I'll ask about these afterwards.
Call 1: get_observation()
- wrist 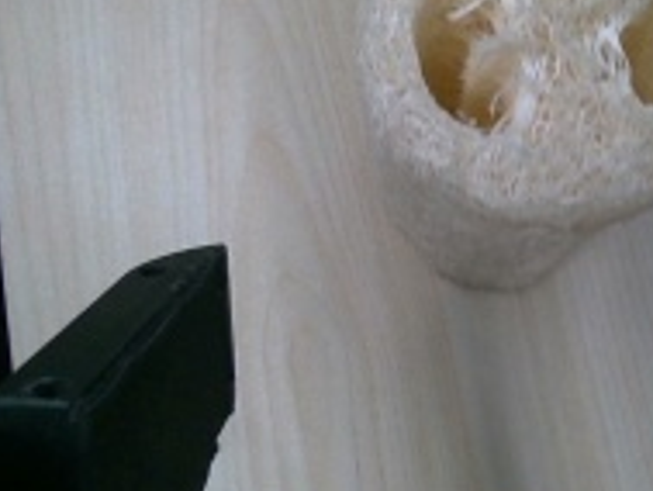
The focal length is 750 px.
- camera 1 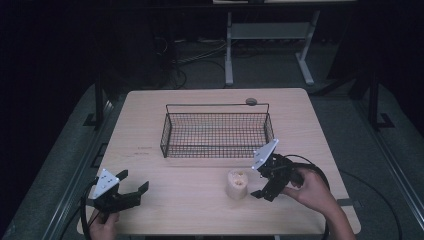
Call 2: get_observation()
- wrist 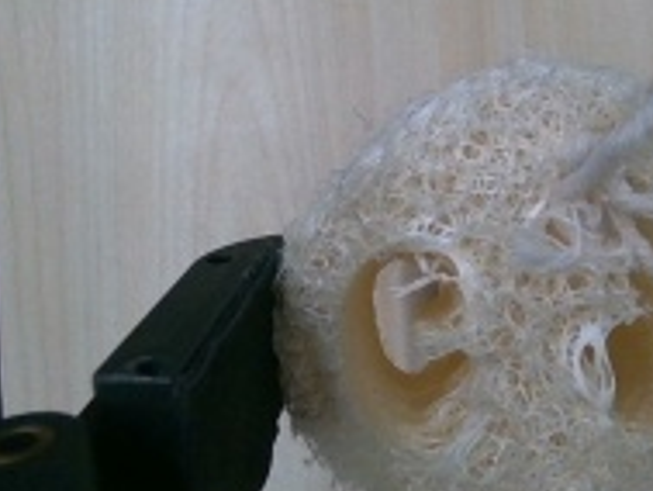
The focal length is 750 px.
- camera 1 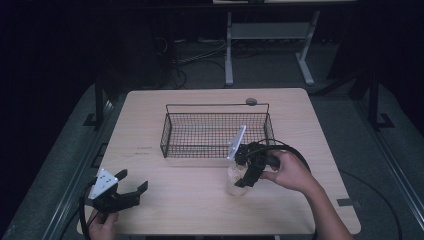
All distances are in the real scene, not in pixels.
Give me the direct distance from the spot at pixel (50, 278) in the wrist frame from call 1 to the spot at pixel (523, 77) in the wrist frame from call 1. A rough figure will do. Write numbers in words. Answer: Fourteen centimetres.
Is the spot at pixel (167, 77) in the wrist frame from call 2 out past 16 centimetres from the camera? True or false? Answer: True.
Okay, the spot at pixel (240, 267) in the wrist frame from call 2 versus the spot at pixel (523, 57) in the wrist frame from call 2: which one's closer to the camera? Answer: The spot at pixel (240, 267) in the wrist frame from call 2.
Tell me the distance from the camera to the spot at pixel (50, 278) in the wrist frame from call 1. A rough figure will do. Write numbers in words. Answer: Twenty centimetres.
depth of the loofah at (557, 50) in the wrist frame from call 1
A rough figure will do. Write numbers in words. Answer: Eleven centimetres.
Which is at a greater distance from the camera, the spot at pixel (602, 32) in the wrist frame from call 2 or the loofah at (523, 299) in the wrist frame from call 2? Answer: The spot at pixel (602, 32) in the wrist frame from call 2.
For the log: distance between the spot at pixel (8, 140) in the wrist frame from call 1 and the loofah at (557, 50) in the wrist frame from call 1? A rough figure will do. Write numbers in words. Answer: Fifteen centimetres.
